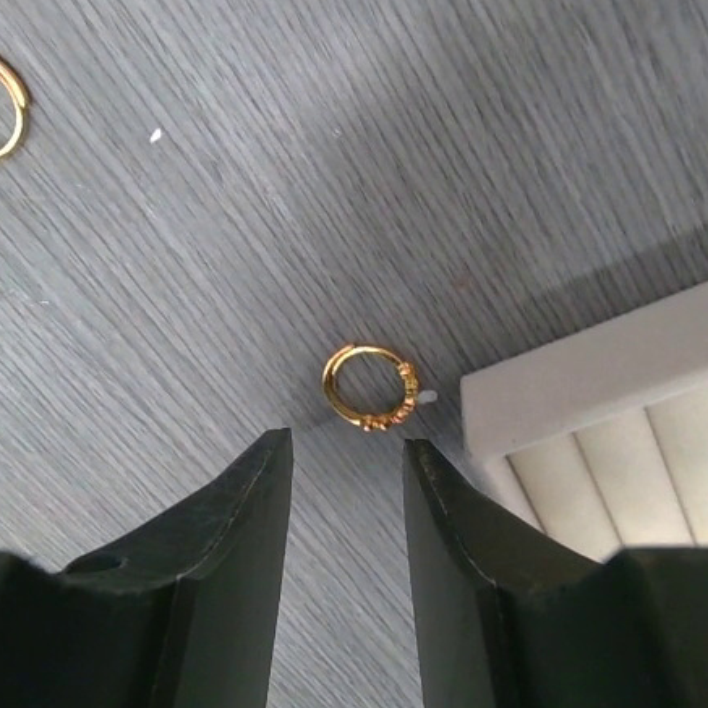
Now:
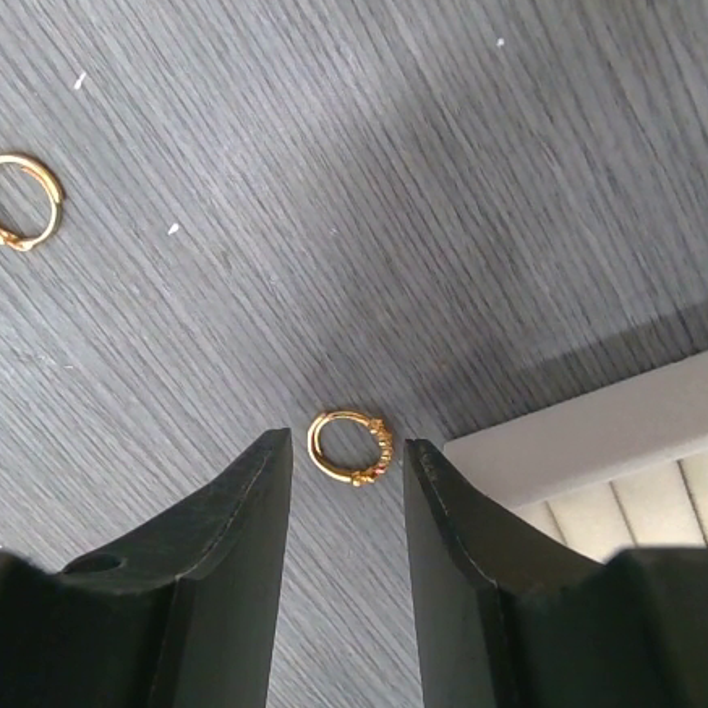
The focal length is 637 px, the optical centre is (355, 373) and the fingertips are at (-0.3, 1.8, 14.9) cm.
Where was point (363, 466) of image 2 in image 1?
[376, 409]
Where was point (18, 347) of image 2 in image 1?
out of view
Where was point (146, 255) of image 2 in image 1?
[126, 167]
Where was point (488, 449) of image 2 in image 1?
[509, 381]
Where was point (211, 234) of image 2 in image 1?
[199, 140]
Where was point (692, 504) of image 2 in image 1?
out of view
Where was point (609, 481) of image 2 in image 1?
[644, 408]
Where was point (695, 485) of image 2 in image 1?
out of view
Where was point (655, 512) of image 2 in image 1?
[694, 443]
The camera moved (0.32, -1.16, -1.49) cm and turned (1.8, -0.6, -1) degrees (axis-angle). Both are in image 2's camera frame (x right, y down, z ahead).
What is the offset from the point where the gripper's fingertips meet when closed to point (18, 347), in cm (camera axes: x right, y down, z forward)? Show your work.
In image 1: out of view, so can't triangulate
Depth ≈ 16.3 cm
Right of the camera = (x - centre x) × depth / focal length = (18 - 355) × 16.3 / 637 = -8.6 cm
Down from the camera = (y - centre y) × depth / focal length = (347 - 373) × 16.3 / 637 = -0.7 cm
Offset = (right, down, depth) - fingertips = (-8.6, -0.7, 16.3) - (-0.3, 1.8, 14.9) = (-8.3, -2.5, 1.4) cm
If I closed now, would that point be between the fingertips? no
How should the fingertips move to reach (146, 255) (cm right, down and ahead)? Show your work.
In image 1: (126, 167)
Lens distortion: small
With the camera's turn undone = (126, 167) rotated by (-1.8, 0.6, 1) degrees = (139, 186)
Shift in y = 186 - 255 = -69 px
Pixels from centre = 186 - 373 = -187 px
Depth = (focal length × move down - pixels from centre × move ahead) / shift = (637 × (-1.16) - (-187) × (-1.49)) / (-69) = (-738.92 - 278.63) / (-69) = -1017.55 / (-69) = 14.7 cm
Right of the camera = (x - centre x) × depth / focal length = (146 - 355) × 14.7 / 637 = -4.8 cm
Down from the camera = (y - centre y) × depth / focal length = (255 - 373) × 14.7 / 637 = -2.7 cm
Offset = (right, down, depth) - fingertips = (-4.8, -2.7, 14.7) - (-0.3, 1.8, 14.9) = (-4.5, -4.5, -0.2) cm
If I closed now, would that point be between the fingertips? no
